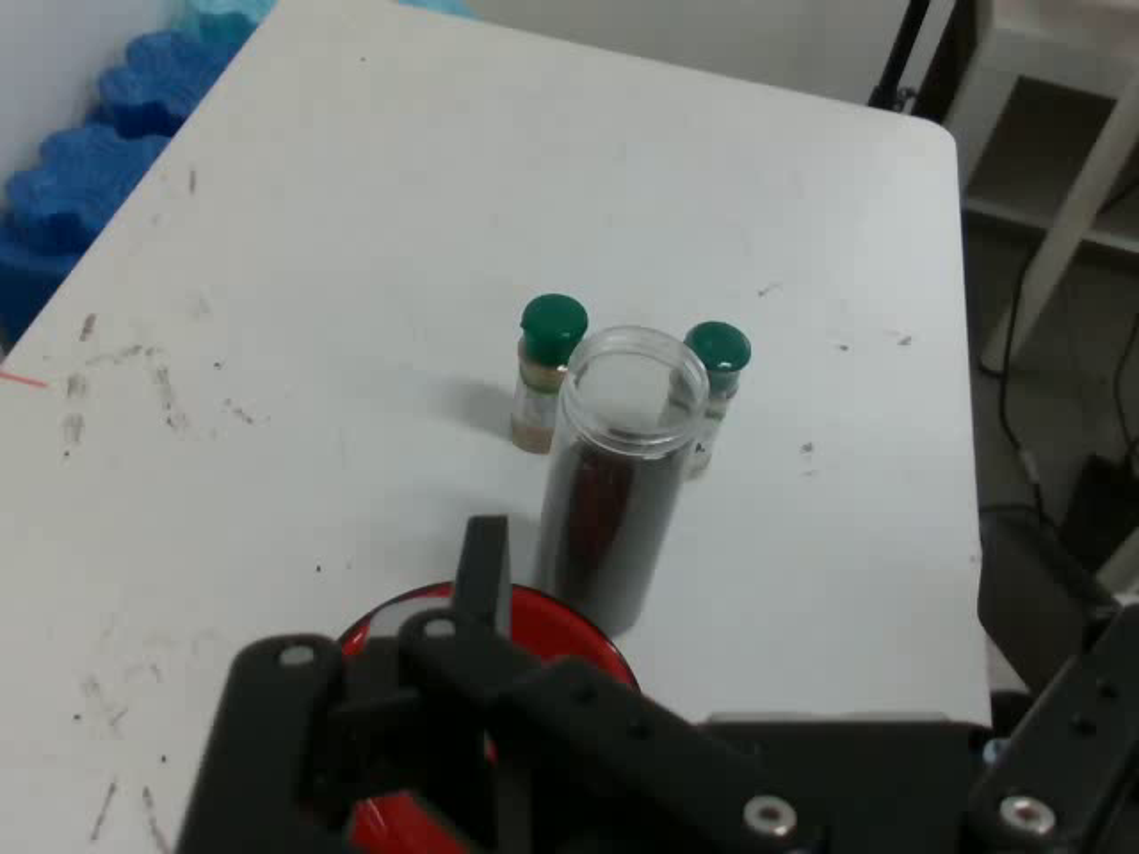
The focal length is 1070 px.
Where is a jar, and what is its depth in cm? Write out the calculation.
Position in the image: (634, 390)
Opposite edges: (553, 457), (677, 495)
Size in the image = √((677 − 553)² + (495 − 457)²) = 130 px
Actual size ≈ 5.9 cm
Depth = focal length × actual size ÷ size in the image = 1070 × 5.9 ÷ 130 = 48.6 cm
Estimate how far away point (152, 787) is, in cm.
50.0
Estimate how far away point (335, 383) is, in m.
0.665
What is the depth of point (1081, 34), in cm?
122.2
